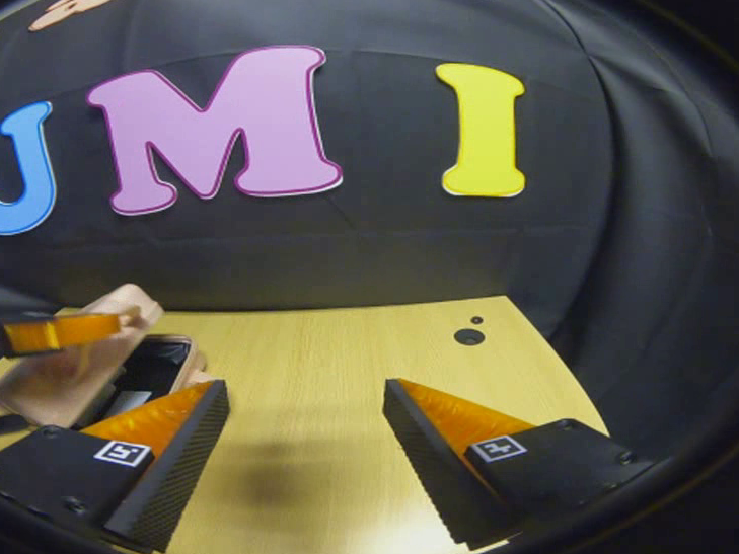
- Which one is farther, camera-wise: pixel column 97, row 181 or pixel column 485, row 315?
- When pixel column 97, row 181 and pixel column 485, row 315 are compared by camera distance, the farther is pixel column 485, row 315.
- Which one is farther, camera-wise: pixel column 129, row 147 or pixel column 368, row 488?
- When pixel column 129, row 147 and pixel column 368, row 488 are compared by camera distance, the farther is pixel column 129, row 147.
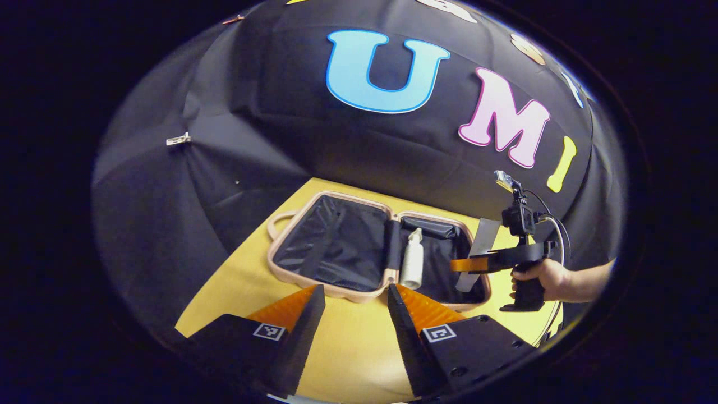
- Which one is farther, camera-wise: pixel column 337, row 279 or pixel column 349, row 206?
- When pixel column 337, row 279 and pixel column 349, row 206 are compared by camera distance, the farther is pixel column 349, row 206.
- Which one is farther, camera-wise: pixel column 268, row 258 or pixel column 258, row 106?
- When pixel column 268, row 258 and pixel column 258, row 106 are compared by camera distance, the farther is pixel column 258, row 106.
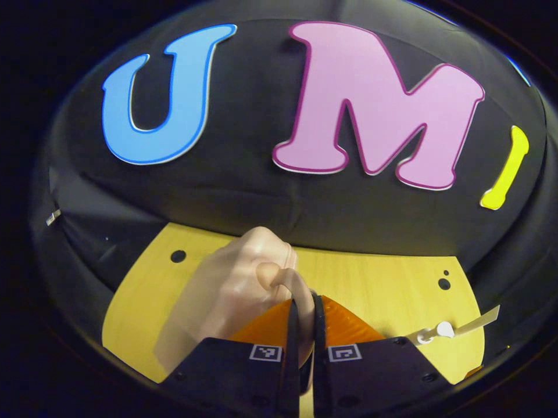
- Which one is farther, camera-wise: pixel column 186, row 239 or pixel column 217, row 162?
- When pixel column 186, row 239 and pixel column 217, row 162 are compared by camera distance, the farther is pixel column 186, row 239.
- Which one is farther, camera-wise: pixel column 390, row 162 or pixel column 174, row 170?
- When pixel column 390, row 162 and pixel column 174, row 170 are compared by camera distance, the farther is pixel column 174, row 170.
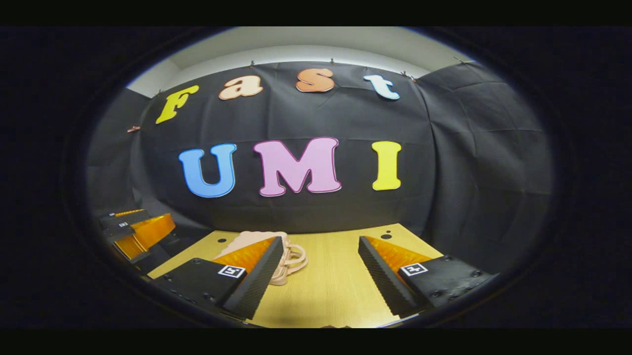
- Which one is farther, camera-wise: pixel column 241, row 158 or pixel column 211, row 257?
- When pixel column 241, row 158 and pixel column 211, row 257 are compared by camera distance, the farther is pixel column 241, row 158.
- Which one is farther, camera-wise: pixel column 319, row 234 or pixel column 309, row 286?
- When pixel column 319, row 234 and pixel column 309, row 286 are compared by camera distance, the farther is pixel column 319, row 234.
